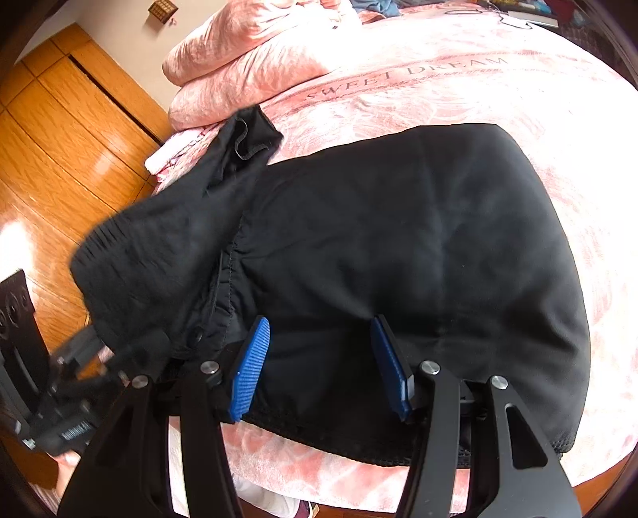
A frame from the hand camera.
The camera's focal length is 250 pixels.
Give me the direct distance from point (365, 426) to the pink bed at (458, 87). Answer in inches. around 15.4 in
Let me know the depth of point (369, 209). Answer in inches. around 5.6 in
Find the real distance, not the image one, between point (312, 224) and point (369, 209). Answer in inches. around 1.6 in
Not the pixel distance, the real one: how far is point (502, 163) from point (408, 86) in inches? around 11.0 in
